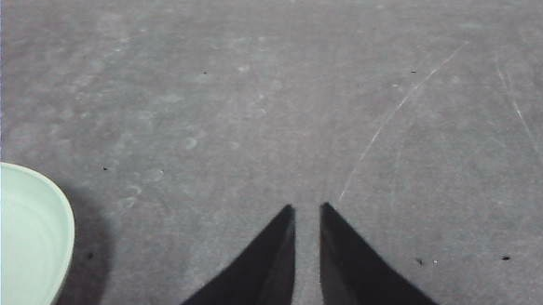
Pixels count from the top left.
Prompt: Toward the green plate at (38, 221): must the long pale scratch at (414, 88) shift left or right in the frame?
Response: left

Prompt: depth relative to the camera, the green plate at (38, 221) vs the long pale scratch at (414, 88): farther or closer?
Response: closer

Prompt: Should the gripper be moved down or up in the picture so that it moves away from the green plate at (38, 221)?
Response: up

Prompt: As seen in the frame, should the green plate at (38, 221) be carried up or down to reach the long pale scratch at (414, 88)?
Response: up

